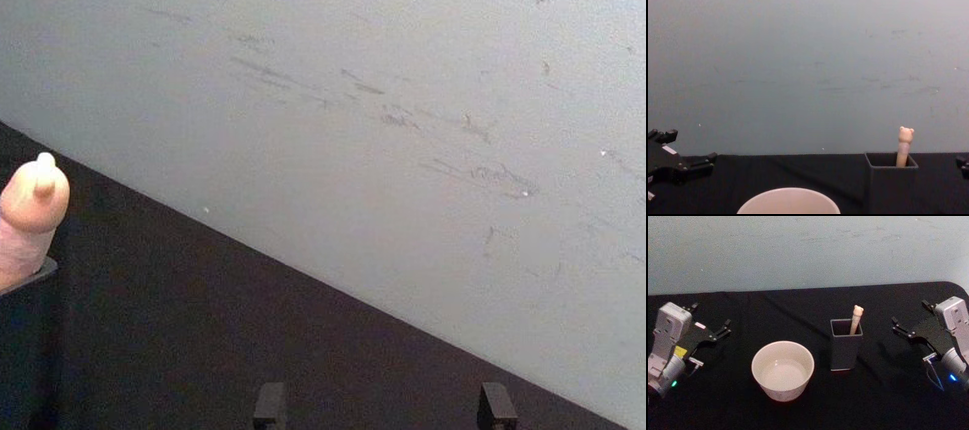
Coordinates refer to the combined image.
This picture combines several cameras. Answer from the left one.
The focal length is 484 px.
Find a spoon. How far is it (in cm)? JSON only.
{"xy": [28, 229], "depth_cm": 14.1}
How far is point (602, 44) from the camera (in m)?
0.334
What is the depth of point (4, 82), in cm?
48.5
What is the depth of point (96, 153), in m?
0.484
